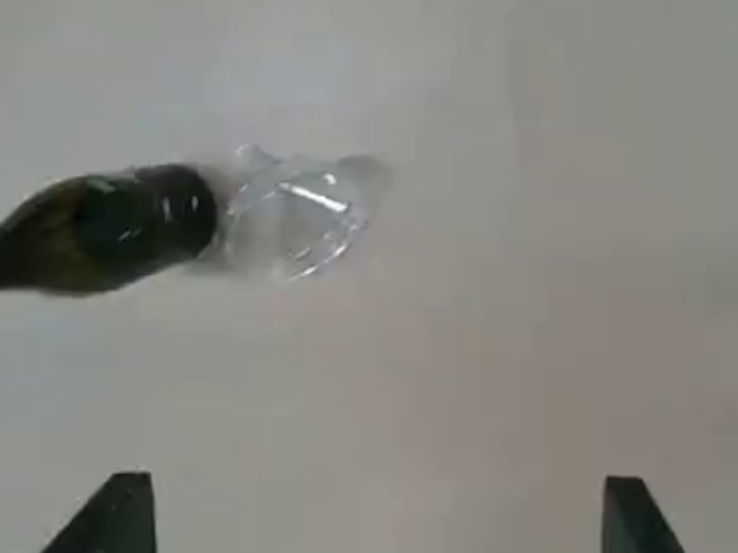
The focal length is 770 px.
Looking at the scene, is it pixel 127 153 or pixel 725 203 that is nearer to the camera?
pixel 725 203

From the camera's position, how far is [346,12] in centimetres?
59.2

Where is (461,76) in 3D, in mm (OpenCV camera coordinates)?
(71, -154, 580)

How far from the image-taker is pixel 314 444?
681 mm

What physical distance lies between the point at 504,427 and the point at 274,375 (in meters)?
0.201

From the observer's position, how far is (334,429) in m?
0.673

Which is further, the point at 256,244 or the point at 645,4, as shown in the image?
the point at 256,244

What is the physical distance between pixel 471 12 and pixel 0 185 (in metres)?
0.443

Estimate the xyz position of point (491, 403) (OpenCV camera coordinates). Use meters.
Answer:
(0.100, 0.104, 0.631)

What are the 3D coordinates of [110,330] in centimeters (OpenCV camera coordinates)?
(-23.0, 4.7, 70.9)

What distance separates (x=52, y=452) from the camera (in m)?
0.754

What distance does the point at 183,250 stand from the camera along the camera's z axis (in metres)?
0.618

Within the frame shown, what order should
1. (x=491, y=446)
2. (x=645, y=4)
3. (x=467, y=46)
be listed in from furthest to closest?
(x=491, y=446)
(x=467, y=46)
(x=645, y=4)

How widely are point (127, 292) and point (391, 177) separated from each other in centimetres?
26.2

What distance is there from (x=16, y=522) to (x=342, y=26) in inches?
22.50

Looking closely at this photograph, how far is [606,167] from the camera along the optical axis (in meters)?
0.567

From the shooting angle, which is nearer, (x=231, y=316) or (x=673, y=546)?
(x=673, y=546)

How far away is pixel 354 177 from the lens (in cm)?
61.9

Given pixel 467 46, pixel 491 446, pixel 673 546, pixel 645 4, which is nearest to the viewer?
pixel 673 546

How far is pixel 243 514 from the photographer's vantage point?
0.716m

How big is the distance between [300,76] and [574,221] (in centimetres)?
24.4

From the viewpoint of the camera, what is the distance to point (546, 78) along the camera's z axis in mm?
564

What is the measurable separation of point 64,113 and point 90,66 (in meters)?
0.049
